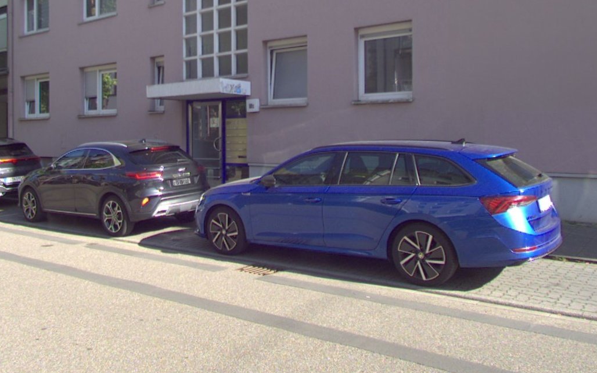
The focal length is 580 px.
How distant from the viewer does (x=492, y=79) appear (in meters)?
10.4

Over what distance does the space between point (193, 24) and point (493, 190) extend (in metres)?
10.3

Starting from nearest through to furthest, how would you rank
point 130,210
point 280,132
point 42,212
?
point 130,210 → point 42,212 → point 280,132

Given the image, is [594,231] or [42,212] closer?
[594,231]

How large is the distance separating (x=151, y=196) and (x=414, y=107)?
16.5ft

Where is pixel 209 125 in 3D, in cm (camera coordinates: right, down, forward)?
(-235, -154, 1507)

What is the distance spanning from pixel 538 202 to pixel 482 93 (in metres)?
4.47

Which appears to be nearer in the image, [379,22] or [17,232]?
[17,232]

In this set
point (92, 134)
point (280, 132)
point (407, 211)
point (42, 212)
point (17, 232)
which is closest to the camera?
point (407, 211)

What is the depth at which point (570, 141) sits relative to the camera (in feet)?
31.5

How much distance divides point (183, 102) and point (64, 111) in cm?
503

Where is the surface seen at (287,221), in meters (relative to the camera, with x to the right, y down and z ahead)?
(-0.15, 0.41, 7.19)

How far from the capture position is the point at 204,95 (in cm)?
1262

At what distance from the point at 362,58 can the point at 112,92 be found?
390 inches

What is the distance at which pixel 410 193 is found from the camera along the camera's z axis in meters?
6.37

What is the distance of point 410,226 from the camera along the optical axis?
634cm

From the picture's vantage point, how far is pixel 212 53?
13.4 metres

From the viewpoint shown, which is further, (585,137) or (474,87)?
(474,87)

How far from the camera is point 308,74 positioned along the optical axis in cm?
1199

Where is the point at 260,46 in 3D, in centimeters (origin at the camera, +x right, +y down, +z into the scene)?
(-85, -299, 1264)

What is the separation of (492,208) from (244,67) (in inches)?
333

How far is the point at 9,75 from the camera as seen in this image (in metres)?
18.3

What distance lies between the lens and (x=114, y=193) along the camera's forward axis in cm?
894
